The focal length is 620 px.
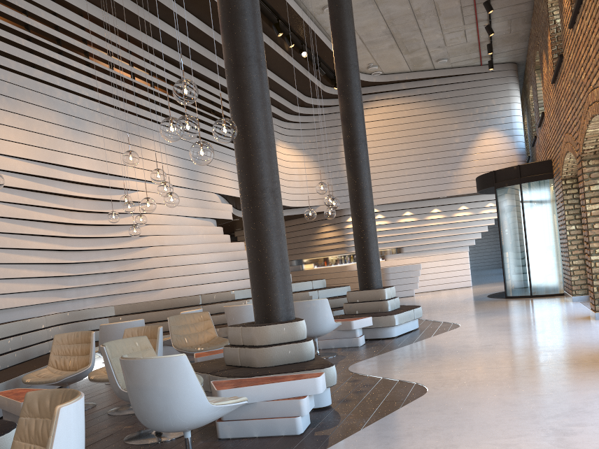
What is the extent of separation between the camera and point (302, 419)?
14.0 ft

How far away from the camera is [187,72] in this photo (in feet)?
41.1

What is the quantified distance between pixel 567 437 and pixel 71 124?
7456 millimetres

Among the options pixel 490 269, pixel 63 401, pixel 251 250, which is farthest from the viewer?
pixel 490 269

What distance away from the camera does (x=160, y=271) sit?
1027 centimetres

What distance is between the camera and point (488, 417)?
4.11 metres

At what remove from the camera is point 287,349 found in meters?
5.20

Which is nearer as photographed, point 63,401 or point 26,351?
point 63,401

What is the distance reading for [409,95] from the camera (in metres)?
17.6

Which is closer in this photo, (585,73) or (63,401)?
(63,401)

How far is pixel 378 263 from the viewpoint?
9707 millimetres

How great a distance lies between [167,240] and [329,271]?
30.0 feet

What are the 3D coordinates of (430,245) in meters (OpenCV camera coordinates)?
(3.99, 0.64, 18.79)

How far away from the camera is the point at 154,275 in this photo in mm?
10211

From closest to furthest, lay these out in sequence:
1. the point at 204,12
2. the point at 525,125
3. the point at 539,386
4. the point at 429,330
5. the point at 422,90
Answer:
1. the point at 539,386
2. the point at 429,330
3. the point at 204,12
4. the point at 422,90
5. the point at 525,125

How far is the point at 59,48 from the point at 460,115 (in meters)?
11.7

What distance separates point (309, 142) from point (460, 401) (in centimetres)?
1380

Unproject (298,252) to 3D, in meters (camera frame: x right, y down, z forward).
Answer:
(-0.03, 0.91, 19.76)

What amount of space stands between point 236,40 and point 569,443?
4.16 m

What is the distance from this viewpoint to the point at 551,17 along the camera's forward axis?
11.0 metres

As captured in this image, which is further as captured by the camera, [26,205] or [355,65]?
[355,65]

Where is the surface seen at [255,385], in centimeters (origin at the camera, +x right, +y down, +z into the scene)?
(-32, 116, 436)

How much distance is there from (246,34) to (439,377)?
140 inches
